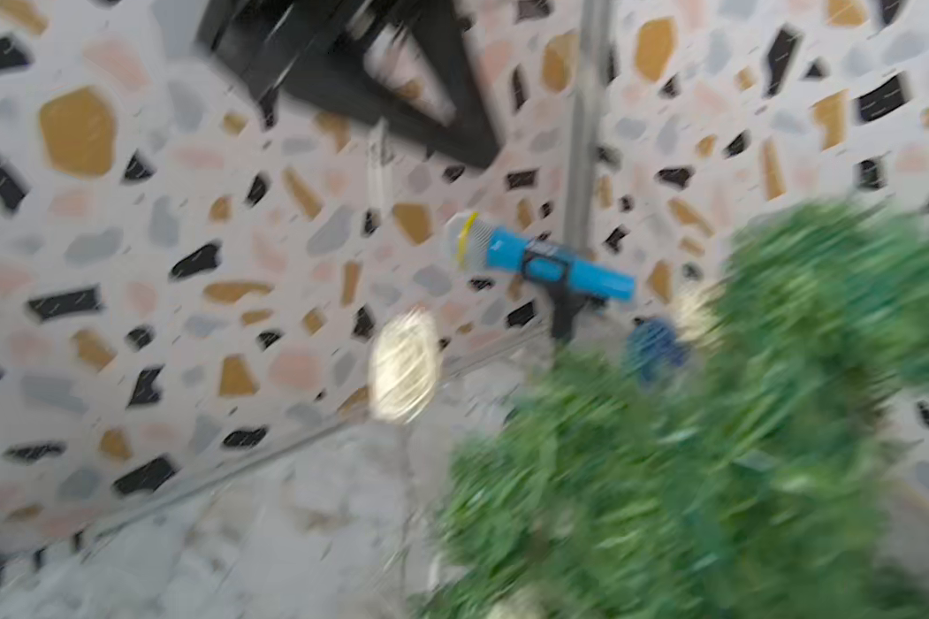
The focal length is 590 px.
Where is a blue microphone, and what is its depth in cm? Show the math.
Location: (480, 245)
Endpoints: (443, 230), (610, 299)
Apparent size = √((610 − 443)² + (299 − 230)²) = 181 px
Actual size ≈ 15.9 cm
Distance from the camera = focal length × actual size ÷ apparent size = 590 × 15.9 ÷ 181 = 51.8 cm
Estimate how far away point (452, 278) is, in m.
0.759
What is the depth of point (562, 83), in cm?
73.6
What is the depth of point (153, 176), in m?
0.516
